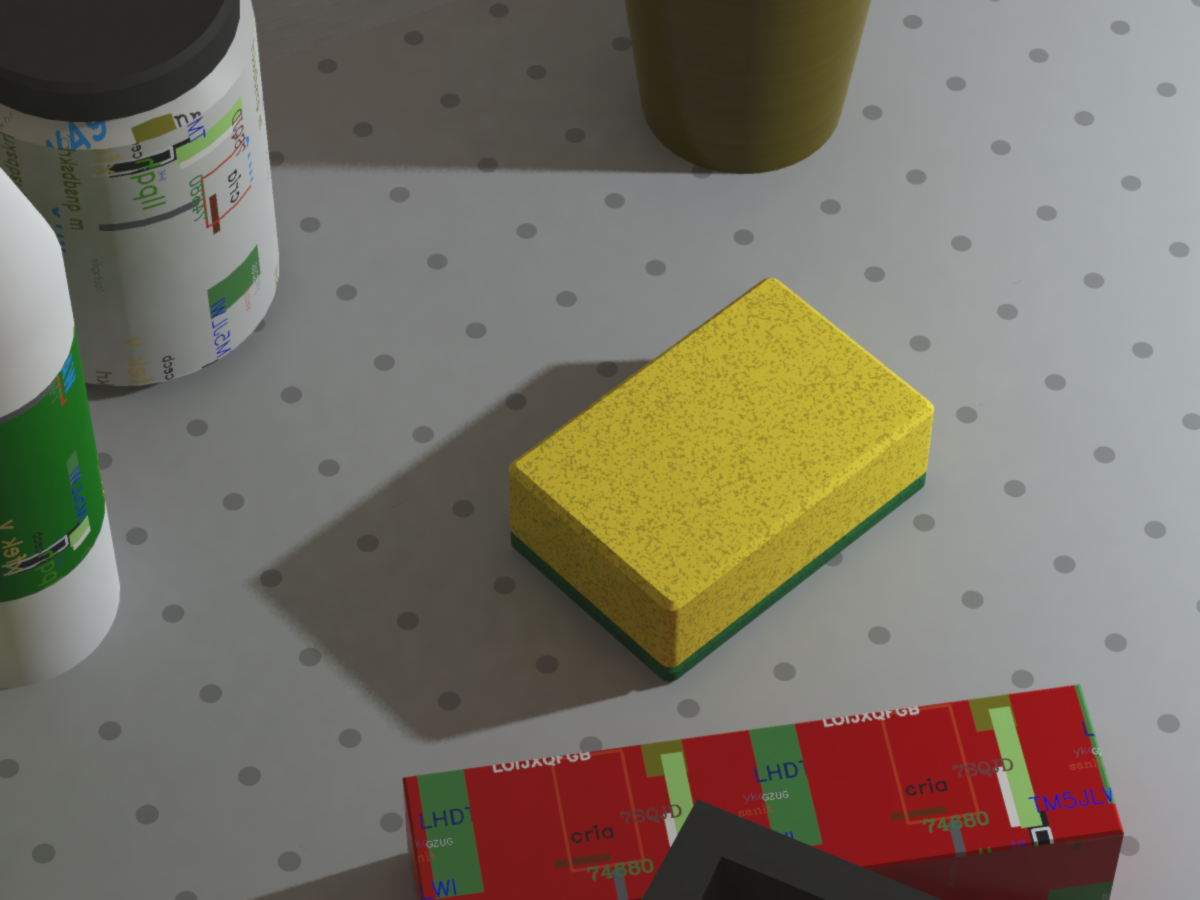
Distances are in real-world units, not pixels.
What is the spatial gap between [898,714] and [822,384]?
4.33 inches

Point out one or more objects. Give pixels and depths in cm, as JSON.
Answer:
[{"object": "sponge", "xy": [719, 477], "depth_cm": 99.6}]

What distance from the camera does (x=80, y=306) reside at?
1.027 metres

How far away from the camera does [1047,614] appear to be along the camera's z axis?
1.014 meters

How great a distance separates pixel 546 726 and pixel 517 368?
0.124 m

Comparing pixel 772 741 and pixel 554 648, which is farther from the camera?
pixel 554 648

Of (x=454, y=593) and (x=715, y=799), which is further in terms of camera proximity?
(x=454, y=593)

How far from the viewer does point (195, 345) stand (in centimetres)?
104.9

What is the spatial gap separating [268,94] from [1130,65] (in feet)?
0.874

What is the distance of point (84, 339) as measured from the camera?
1038mm

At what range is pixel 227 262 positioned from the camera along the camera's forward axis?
3.390 ft

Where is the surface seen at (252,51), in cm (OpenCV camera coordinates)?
(-9.4, -10.8, 99.8)

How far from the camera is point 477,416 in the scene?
1.055 meters

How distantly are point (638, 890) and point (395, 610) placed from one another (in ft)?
0.440

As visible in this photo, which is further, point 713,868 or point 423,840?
point 423,840

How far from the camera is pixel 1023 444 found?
41.32 inches

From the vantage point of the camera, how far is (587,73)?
1.137 metres

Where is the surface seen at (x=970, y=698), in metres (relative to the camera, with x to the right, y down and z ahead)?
(0.100, 0.067, 0.997)
